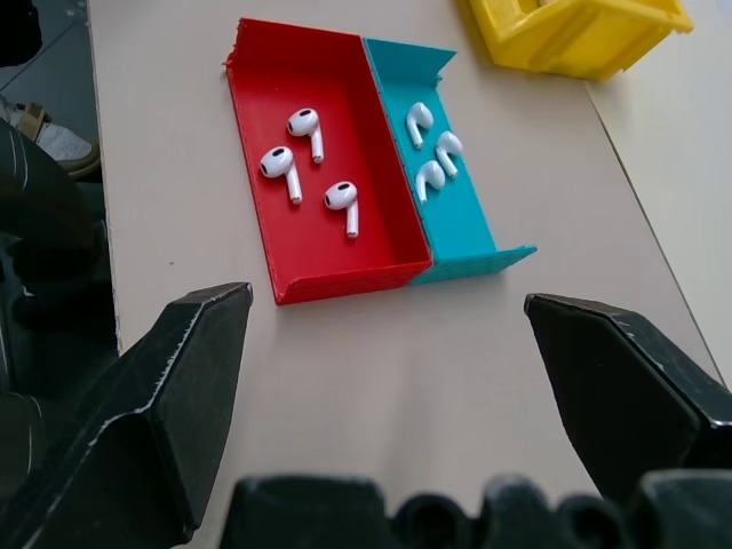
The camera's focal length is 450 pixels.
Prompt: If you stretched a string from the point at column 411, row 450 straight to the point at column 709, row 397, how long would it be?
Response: 17.4 cm

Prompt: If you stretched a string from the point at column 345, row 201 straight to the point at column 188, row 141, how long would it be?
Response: 8.7 cm

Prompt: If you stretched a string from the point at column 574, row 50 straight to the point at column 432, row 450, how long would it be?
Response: 32.8 cm

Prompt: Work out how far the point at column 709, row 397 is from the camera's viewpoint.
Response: 6.0 cm

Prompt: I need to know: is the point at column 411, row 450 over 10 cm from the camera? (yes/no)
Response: Yes

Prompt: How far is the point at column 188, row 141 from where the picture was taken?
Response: 23.3 cm

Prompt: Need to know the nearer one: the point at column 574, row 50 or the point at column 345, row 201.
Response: The point at column 345, row 201

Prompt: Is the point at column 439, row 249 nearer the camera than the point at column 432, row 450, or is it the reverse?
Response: The point at column 432, row 450

